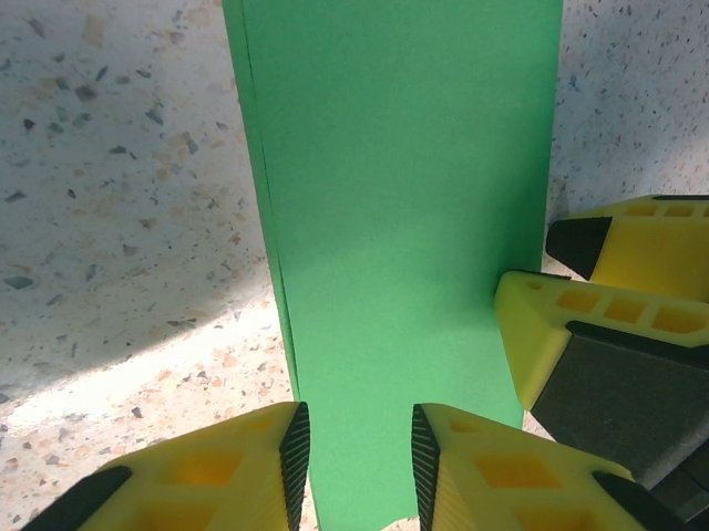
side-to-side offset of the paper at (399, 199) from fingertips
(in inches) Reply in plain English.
Close to 0.4 inches to the right.
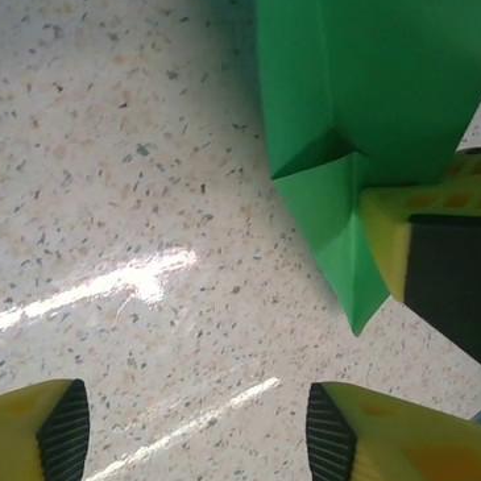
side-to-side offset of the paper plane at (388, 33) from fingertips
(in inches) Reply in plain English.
Close to 2.2 inches to the right.
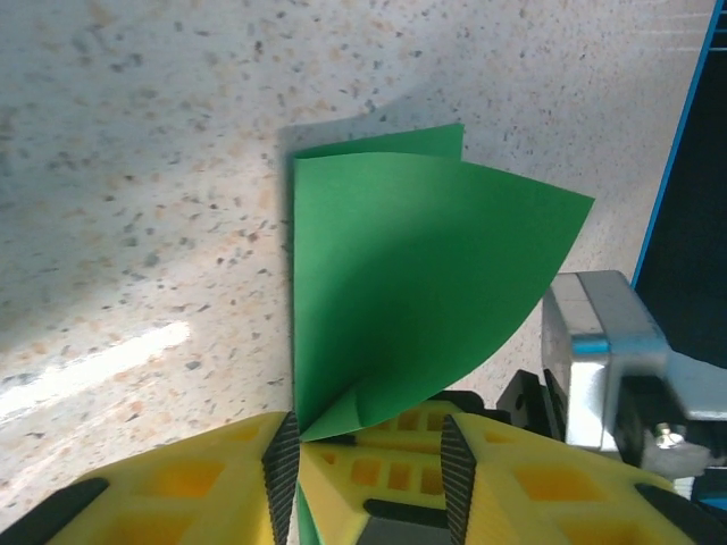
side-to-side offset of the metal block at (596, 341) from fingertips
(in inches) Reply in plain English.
Close to 2.2 inches to the right.
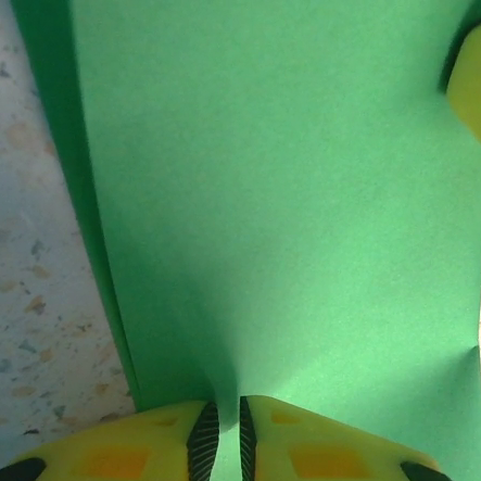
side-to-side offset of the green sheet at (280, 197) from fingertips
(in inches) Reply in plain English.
Close to 0.4 inches to the right.
